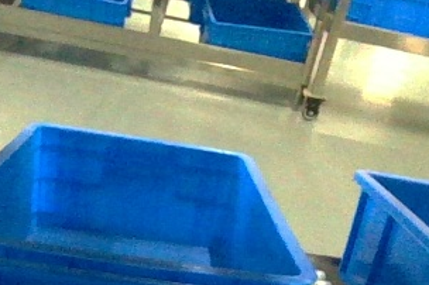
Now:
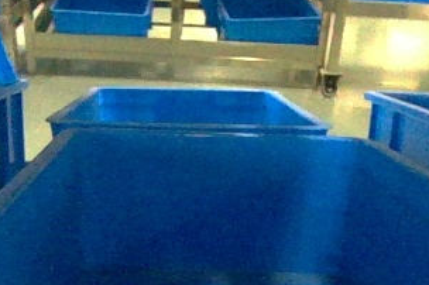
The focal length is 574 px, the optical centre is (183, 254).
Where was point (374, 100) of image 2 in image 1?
[364, 187]
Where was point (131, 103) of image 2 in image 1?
[77, 149]
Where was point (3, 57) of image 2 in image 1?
out of view
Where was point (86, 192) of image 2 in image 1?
out of view
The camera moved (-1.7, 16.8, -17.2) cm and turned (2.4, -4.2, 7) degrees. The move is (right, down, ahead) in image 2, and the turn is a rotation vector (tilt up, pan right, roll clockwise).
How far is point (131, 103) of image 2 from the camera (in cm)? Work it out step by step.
In image 1: (77, 149)
Lens distortion: small
Corrected for the turn = (77, 149) rotated by (-2.4, 4.2, -7) degrees = (110, 186)
Parallax in y = 186 − 103 = 83 px
Pixels from centre = 186 − 254 = -68 px
Depth = (focal length × move down − pixels from centre × move ahead) / parallax = (574 × 16.8 − (-68) × (-17.2)) / 83 = (9643.2 − 1169.6) / 83 = 8473.6 / 83 = 102.1 cm
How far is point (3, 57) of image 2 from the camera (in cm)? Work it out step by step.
In image 1: out of view, so can't triangulate
Depth ≈ 91.3 cm
